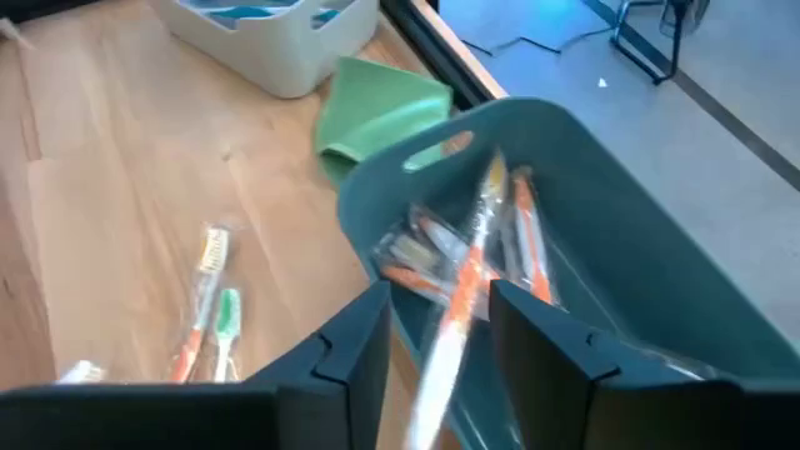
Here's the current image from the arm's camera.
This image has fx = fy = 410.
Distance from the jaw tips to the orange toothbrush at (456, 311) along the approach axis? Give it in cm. 7.7
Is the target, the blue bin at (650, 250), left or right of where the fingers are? right
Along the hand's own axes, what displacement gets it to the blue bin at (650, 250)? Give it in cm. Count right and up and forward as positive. (+11.7, -3.1, +9.6)
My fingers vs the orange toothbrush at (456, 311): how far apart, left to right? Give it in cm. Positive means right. +1.4
